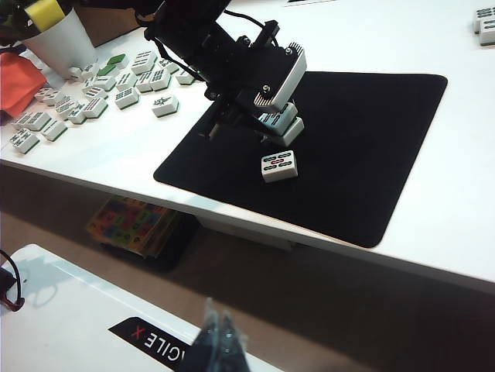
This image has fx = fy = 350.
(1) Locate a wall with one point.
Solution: I can't see the wall here.
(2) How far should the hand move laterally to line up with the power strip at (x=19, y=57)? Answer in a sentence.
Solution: There isn't a power strip in this view.
